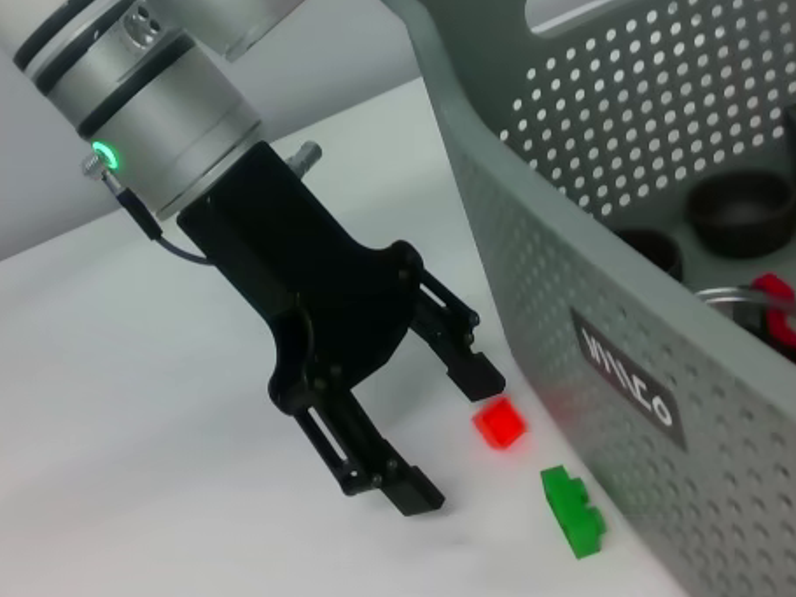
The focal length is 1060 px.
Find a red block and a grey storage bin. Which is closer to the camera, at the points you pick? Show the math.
Red block: at (497, 422), depth ≈ 44.7 cm
Grey storage bin: at (672, 154), depth ≈ 49.8 cm
Depths: 44.7 < 49.8
Closer to the camera: red block
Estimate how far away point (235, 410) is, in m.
0.523
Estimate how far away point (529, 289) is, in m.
0.377
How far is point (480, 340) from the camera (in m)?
0.508
